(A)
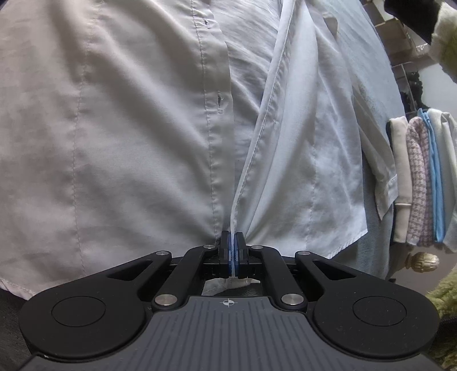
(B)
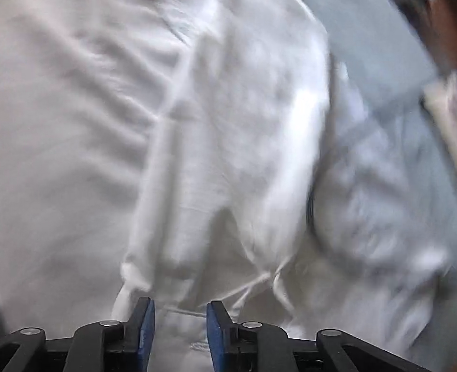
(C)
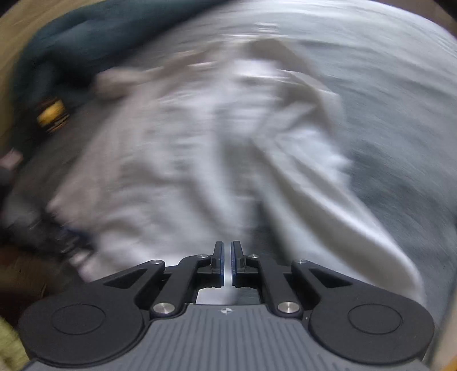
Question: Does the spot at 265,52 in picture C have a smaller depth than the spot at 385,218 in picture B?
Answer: nope

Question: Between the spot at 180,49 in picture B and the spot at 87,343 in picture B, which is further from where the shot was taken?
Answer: spot at 180,49 in picture B

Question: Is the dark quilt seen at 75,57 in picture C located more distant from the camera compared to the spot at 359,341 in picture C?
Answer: yep

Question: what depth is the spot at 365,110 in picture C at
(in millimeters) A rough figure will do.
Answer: 229

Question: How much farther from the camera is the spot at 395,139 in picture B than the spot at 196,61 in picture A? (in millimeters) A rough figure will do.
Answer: 208

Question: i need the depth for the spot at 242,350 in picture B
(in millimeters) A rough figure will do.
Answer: 92

